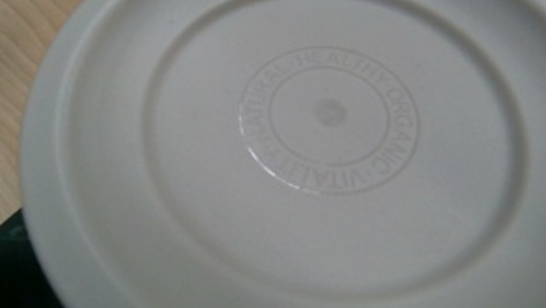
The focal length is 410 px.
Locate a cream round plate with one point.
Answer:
(327, 136)

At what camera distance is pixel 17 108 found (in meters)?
0.235

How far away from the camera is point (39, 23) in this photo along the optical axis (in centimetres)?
28.0

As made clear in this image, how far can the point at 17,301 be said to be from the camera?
62 millimetres

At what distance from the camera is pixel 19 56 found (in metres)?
0.260

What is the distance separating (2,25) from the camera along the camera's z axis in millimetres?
279
